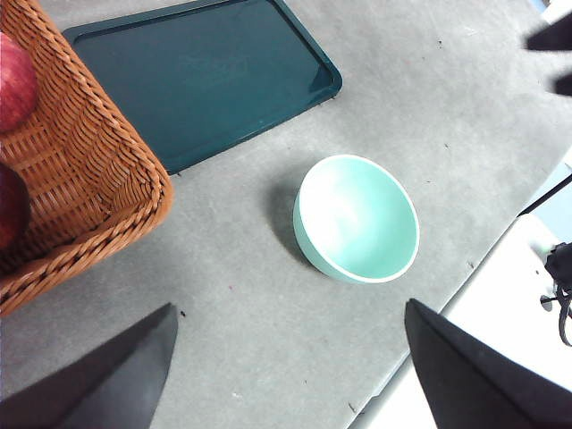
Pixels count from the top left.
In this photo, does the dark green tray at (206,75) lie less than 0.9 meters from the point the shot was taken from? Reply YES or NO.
YES

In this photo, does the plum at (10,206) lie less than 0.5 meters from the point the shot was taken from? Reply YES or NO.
YES

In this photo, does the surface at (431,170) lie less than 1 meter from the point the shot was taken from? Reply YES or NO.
YES

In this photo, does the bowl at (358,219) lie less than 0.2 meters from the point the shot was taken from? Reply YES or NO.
NO

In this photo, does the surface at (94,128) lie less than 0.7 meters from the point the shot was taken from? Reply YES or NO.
YES

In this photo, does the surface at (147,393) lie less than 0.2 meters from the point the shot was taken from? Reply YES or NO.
YES

